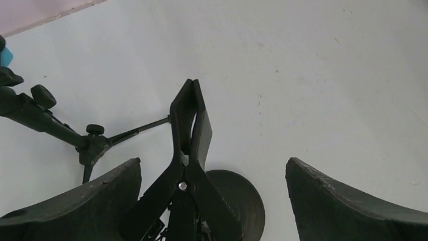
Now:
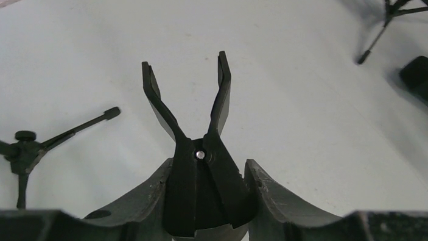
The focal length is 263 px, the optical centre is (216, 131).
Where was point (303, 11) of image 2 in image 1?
[393, 27]
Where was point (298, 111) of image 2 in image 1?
[374, 140]
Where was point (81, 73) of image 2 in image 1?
[151, 74]
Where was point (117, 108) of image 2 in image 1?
hidden
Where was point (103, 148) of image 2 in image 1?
[163, 151]
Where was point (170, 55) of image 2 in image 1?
[239, 64]
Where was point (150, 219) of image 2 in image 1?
on the gripper
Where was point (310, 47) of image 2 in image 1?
[397, 68]
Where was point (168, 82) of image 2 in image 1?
[234, 91]
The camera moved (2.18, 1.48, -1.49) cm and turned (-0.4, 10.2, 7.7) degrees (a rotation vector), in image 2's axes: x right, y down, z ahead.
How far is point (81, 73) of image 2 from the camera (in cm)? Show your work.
Match in image 1: (151, 74)
Lens distortion: small
Corrected for the turn = (151, 74) rotated by (0.4, -10.2, -7.7) degrees = (91, 81)
Shift in x = 91 - 81 = 10 px
Pixels from centre = 91 - 216 = -125 px
Depth = (focal length * move right - pixels from centre * move ahead) / shift = (263 * 2.18 - (-125) * (-1.49)) / 10 = (573.34 - 186.25) / 10 = 387.09 / 10 = 38.7 cm
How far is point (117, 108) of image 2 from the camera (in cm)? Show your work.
Match in image 1: hidden, so can't triangulate
Depth ~ 36.2 cm
